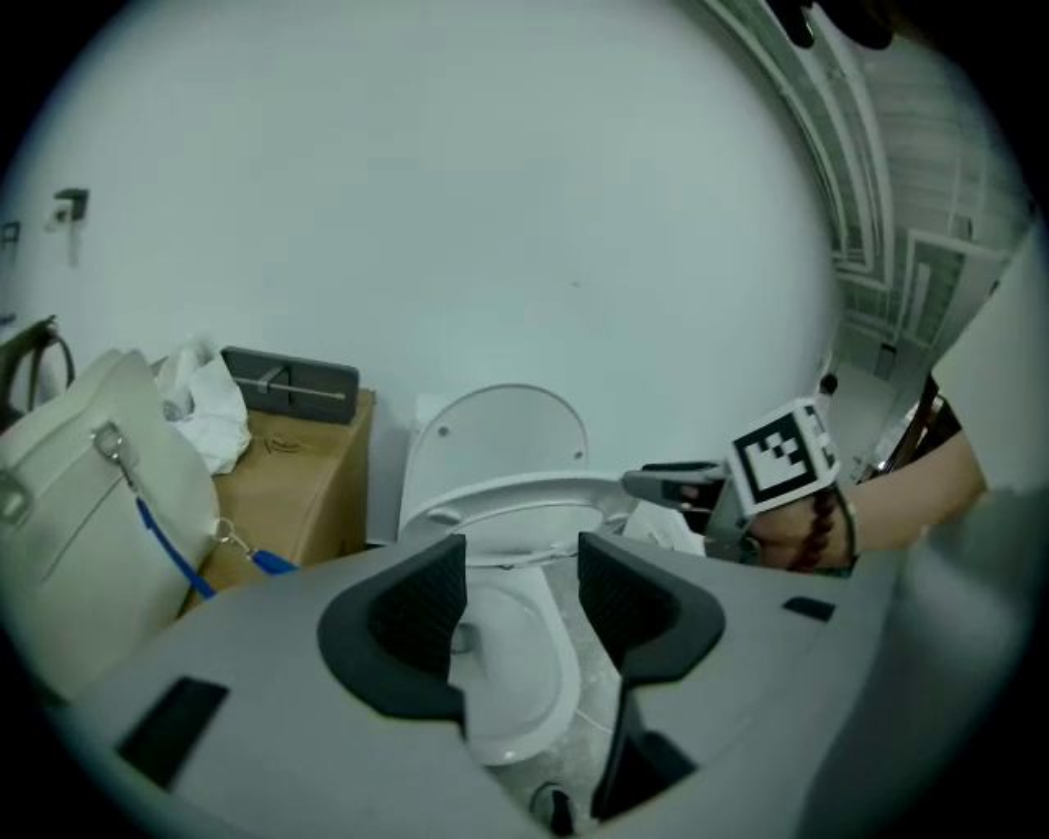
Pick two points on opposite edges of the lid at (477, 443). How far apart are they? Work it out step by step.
Real span ~ 32.1 cm
Opposite edges: (409, 464), (577, 415)
Apparent span = sqrt((577 - 409)**2 + (464 - 415)**2) = 175 px
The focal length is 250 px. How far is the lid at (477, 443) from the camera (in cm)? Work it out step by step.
Depth = focal length * real span / apparent span = 250 * 32.1 / 175 = 45.9 cm
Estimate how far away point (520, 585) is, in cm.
51.3
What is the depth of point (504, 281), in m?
0.522
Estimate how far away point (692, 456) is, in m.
1.093
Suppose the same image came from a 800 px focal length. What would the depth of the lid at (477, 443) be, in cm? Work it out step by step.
Depth = focal length * real span / apparent span = 800 * 32.1 / 175 = 146.7 cm
